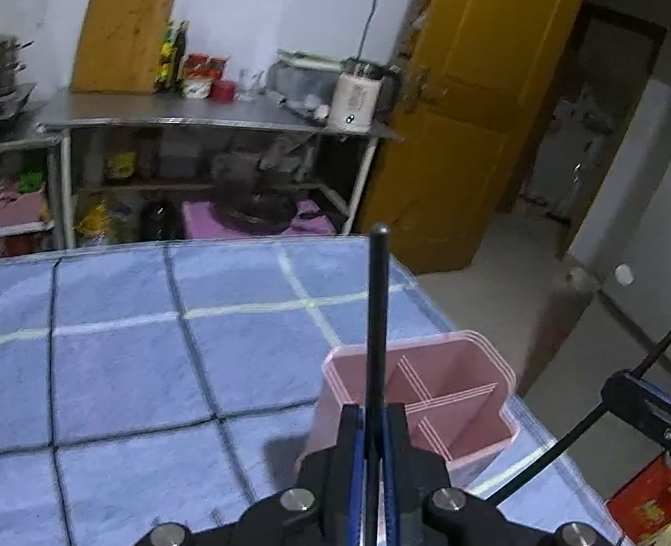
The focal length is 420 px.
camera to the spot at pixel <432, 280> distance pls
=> Approximately 2.08 meters.
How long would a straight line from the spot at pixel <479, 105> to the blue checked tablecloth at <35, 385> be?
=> Approximately 1.77 meters.
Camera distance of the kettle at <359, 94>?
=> Approximately 1.27 meters.
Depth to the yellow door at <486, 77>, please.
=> Approximately 1.54 meters.
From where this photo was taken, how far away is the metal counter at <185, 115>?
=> Approximately 1.13 meters.
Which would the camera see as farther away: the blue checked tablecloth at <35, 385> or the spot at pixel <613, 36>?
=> The spot at pixel <613, 36>.
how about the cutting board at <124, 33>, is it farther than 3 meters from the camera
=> No.
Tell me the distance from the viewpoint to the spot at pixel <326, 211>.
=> Approximately 1.67 meters.
